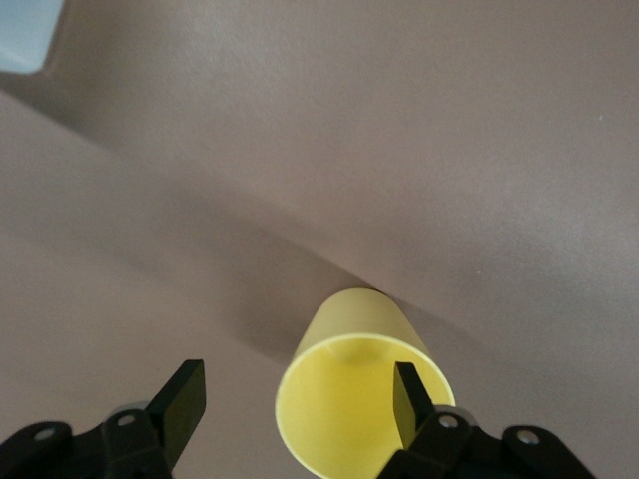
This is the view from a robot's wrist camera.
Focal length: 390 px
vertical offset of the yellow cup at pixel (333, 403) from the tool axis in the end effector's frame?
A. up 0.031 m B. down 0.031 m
B

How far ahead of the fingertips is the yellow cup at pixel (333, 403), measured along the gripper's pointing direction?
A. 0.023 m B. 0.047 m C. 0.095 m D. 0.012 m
B

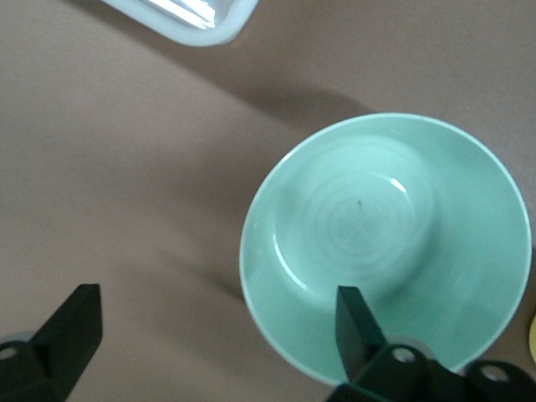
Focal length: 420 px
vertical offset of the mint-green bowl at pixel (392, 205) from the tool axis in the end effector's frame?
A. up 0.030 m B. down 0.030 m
A

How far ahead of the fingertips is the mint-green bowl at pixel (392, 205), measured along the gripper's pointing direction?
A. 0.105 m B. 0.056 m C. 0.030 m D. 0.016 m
B

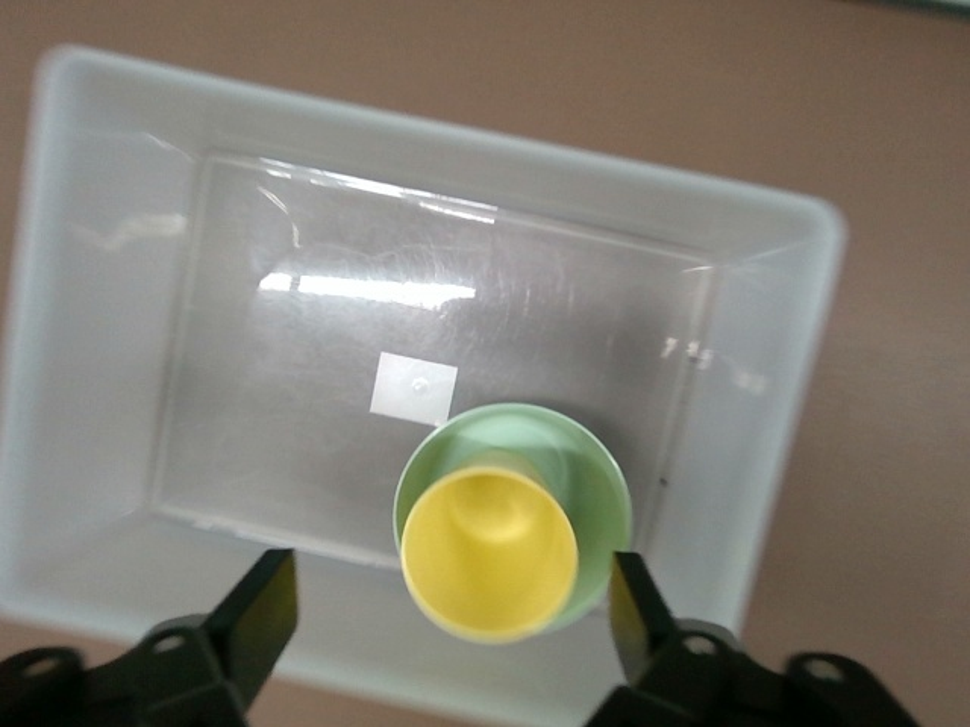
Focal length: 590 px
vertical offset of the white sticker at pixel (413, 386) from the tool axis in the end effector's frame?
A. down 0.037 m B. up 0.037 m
B

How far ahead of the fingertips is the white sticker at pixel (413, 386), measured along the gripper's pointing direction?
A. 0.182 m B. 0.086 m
A

